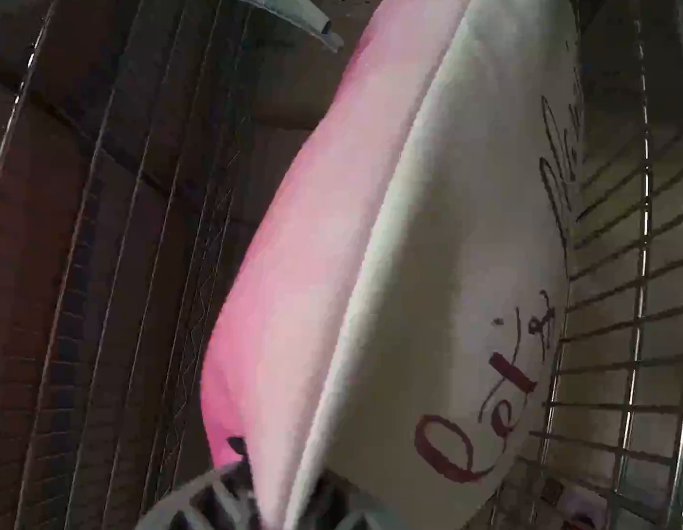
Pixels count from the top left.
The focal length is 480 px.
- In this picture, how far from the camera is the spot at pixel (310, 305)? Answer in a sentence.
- The spot at pixel (310, 305) sits 11.6 centimeters from the camera.
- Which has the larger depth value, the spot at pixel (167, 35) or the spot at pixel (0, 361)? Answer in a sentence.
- Between the spot at pixel (167, 35) and the spot at pixel (0, 361), the one lying at greater depth is the spot at pixel (167, 35).
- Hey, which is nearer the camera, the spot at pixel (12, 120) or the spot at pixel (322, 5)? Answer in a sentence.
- In the comparison between the spot at pixel (12, 120) and the spot at pixel (322, 5), the closer to the camera is the spot at pixel (12, 120).
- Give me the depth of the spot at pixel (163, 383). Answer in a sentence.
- Relative to the camera, the spot at pixel (163, 383) sits at a depth of 55.0 centimeters.
